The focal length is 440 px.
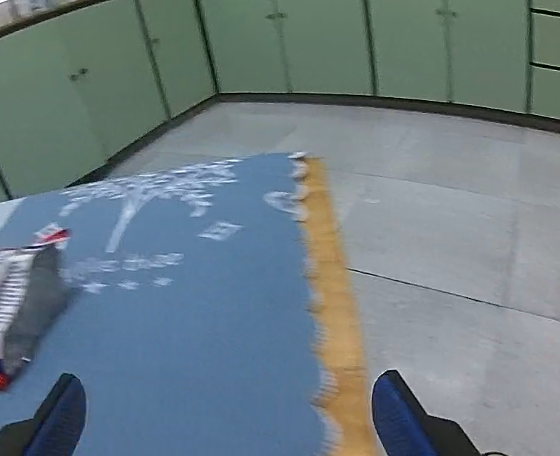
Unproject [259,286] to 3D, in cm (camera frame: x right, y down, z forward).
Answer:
(-1.4, 3.9, 29.2)

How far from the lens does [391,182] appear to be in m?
1.43

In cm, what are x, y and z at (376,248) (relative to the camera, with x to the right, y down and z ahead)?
(25.6, 5.1, 114.6)

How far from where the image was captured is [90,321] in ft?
0.92

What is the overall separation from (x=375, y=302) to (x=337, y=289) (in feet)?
2.36

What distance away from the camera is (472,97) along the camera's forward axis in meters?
1.78

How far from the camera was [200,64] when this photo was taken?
7.532 ft

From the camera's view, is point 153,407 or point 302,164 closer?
point 153,407

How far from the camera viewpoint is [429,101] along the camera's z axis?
1.90m

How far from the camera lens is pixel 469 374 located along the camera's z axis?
774mm

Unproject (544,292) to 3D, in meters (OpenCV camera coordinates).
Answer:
(0.646, 0.141, 0.916)

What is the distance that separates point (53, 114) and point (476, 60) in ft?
5.85

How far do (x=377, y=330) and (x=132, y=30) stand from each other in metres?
1.73

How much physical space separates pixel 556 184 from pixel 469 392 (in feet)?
3.07

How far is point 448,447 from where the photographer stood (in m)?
0.08

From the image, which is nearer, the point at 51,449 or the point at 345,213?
the point at 51,449

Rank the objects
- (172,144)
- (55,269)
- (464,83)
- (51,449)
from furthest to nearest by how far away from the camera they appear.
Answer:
(172,144) → (464,83) → (55,269) → (51,449)

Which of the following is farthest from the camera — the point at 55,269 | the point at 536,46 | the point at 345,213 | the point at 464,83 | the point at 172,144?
the point at 172,144

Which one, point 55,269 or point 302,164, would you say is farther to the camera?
point 302,164

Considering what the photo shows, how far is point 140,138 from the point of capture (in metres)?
2.02

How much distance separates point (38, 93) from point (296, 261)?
1603 mm

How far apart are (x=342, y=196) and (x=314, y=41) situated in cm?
101.4

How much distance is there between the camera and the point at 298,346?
24.7 centimetres
